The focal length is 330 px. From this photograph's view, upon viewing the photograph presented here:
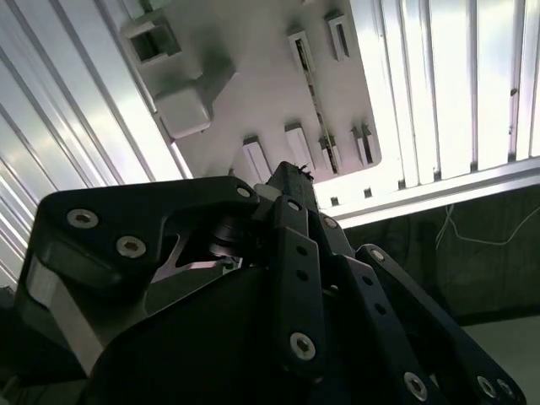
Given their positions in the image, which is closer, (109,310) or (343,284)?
(109,310)

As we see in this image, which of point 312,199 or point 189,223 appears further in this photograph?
point 312,199

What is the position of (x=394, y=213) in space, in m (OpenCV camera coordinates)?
(0.154, 0.015, 0.407)

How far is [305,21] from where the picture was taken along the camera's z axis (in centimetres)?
29.8

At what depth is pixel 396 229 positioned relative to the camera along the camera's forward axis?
138.8 centimetres

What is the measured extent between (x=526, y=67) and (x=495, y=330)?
1722 millimetres

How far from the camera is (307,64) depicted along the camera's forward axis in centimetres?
29.5

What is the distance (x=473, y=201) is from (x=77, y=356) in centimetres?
152.6

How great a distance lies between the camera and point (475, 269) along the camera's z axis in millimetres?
1503

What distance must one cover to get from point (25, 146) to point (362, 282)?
0.426 m

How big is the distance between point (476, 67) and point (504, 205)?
4.137ft

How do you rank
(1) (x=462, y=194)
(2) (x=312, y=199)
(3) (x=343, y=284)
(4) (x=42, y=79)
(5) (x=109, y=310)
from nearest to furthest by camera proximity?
1. (5) (x=109, y=310)
2. (3) (x=343, y=284)
3. (2) (x=312, y=199)
4. (4) (x=42, y=79)
5. (1) (x=462, y=194)

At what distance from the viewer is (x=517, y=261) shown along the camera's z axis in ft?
4.835

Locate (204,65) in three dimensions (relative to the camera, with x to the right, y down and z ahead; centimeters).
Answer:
(-6.2, -13.0, 32.0)

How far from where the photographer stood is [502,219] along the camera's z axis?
1.362m

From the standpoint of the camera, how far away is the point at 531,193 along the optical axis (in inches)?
51.11

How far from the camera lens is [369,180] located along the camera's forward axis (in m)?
0.389

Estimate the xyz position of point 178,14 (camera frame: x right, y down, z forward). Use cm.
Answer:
(-8.2, -16.8, 30.0)

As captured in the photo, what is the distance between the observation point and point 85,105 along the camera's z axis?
35.2 cm

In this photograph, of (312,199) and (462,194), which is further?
(462,194)

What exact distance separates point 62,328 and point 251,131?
0.302 metres

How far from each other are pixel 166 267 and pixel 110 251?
28 mm

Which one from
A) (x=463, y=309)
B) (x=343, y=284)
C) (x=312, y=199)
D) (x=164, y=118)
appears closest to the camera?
(x=343, y=284)
